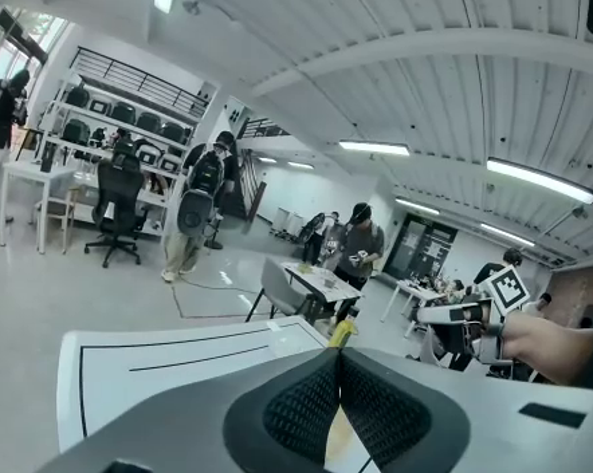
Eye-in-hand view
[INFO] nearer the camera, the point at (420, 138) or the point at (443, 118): point at (443, 118)
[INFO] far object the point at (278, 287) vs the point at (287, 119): point at (287, 119)
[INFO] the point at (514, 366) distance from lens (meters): 0.17
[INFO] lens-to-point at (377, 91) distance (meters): 2.12
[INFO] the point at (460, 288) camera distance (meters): 3.56
